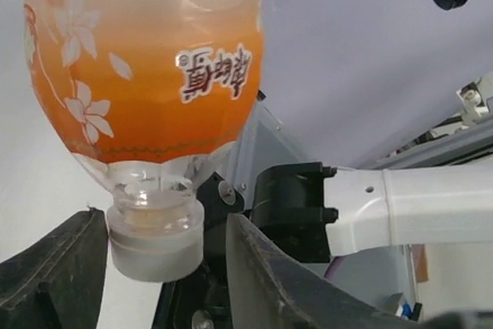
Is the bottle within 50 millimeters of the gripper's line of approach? no
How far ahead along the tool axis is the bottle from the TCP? 17 millimeters
